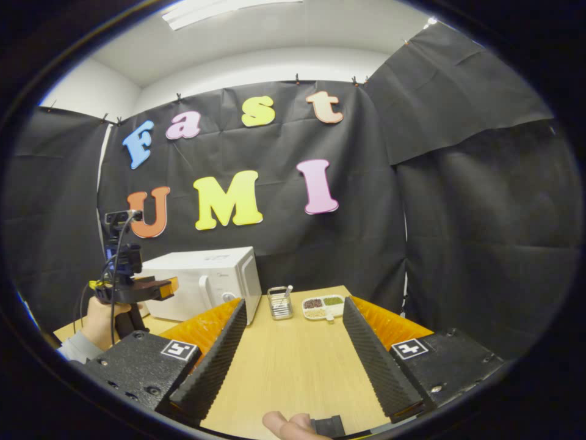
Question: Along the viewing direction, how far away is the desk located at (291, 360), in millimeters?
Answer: Measured from the camera, the desk located at (291, 360) is 353 mm away.

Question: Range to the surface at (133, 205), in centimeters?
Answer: Seen from the camera, the surface at (133, 205) lies at a depth of 86.7 cm.

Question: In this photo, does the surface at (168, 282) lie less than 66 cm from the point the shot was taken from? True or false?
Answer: true

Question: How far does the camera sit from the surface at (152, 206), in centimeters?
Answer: The surface at (152, 206) sits 88.7 cm from the camera.

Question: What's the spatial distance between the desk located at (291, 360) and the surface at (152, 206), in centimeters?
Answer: The Euclidean distance from the desk located at (291, 360) to the surface at (152, 206) measures 106.4 cm.

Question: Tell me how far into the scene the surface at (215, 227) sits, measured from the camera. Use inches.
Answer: Measured from the camera, the surface at (215, 227) is 36.7 in away.

